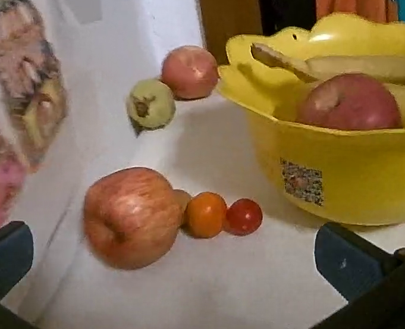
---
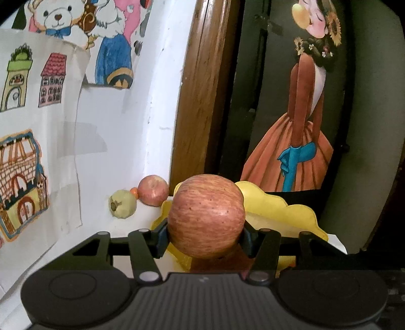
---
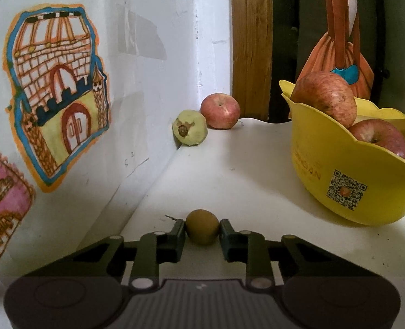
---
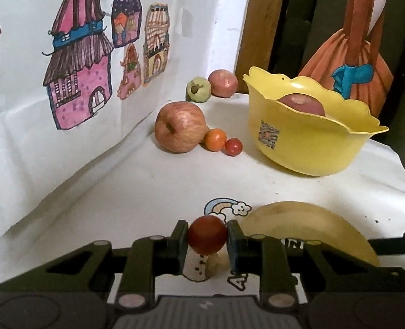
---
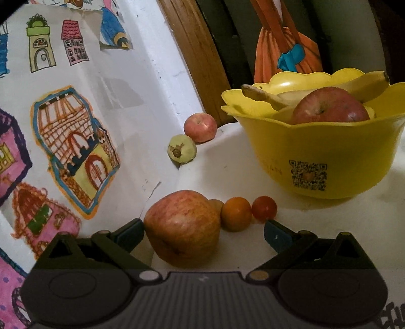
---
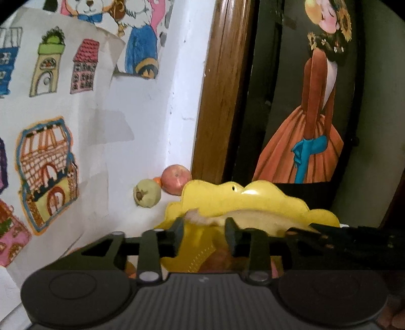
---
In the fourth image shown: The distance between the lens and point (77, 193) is 9.1 inches.
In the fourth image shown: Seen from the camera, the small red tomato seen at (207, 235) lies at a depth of 5.4 inches.
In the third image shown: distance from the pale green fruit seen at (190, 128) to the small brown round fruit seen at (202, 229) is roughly 6.5 inches
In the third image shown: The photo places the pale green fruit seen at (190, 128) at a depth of 10.7 inches.
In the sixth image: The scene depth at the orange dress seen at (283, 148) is 27.7 inches.
